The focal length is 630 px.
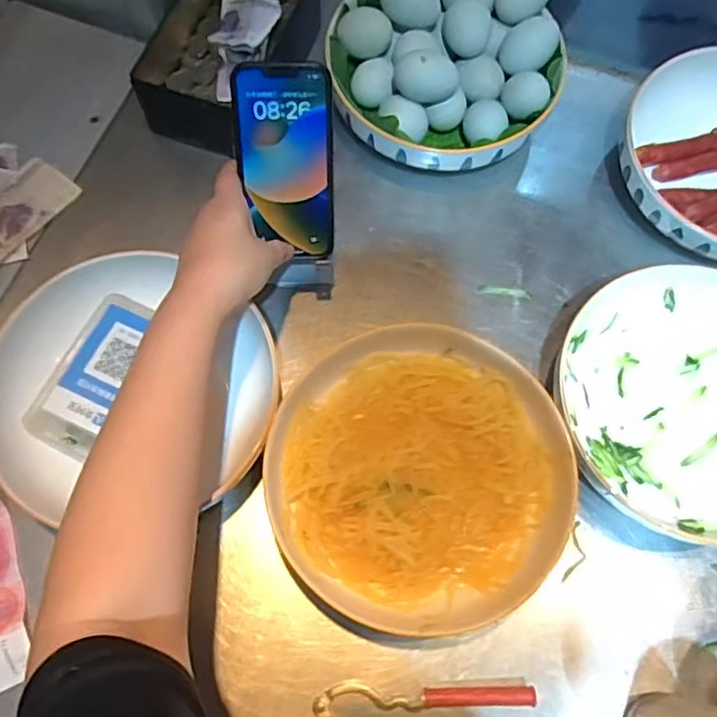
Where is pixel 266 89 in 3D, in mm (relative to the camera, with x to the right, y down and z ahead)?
(-69, -199, 465)

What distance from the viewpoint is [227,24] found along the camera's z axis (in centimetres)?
66.4

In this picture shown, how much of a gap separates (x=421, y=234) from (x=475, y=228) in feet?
0.190

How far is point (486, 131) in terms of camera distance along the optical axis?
602mm

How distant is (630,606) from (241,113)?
2.080 feet

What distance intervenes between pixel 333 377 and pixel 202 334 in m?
0.144

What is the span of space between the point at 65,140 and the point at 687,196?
2.015 feet

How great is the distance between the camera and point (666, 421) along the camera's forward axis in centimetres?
53.8

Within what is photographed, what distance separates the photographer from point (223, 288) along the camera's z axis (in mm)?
428

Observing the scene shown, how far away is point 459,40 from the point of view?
60.5 centimetres

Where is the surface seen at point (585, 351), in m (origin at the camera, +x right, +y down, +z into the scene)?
(0.196, -0.006, 0.542)

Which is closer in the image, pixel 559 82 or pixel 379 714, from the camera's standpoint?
pixel 379 714

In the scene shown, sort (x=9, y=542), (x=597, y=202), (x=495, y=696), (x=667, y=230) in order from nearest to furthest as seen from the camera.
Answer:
1. (x=495, y=696)
2. (x=9, y=542)
3. (x=667, y=230)
4. (x=597, y=202)

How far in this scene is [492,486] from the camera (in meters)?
0.496

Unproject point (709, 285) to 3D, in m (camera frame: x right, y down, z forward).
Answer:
(0.303, -0.063, 0.543)

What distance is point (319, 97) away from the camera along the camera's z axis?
0.468 m

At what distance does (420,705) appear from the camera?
465mm

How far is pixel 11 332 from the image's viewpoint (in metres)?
0.504

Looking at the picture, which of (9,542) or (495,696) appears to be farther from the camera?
(9,542)

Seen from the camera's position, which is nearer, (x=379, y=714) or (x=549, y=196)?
(x=379, y=714)

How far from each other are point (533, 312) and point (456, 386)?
11.9 cm

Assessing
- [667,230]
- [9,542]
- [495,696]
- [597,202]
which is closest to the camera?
[495,696]

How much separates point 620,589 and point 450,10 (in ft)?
2.059
